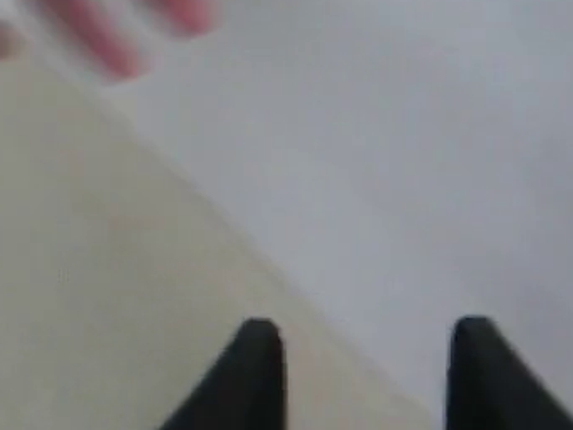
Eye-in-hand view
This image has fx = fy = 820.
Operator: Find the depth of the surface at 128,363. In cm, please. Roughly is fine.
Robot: 61 centimeters.
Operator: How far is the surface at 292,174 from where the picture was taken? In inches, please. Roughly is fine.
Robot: 26 inches.
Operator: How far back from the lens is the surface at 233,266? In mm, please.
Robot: 712 millimeters.
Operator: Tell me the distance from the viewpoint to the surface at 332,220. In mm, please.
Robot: 644 millimeters.
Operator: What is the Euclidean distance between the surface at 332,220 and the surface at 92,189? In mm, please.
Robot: 243 millimeters.
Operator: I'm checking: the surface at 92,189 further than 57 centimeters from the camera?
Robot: Yes.
